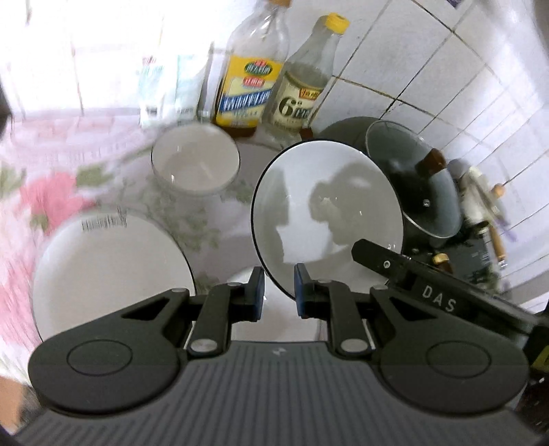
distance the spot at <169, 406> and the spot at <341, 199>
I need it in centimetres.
18.0 cm
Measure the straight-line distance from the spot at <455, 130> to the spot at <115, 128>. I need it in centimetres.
79.6 cm
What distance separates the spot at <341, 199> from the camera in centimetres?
19.5 cm
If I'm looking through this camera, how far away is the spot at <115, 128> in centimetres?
35.2 cm
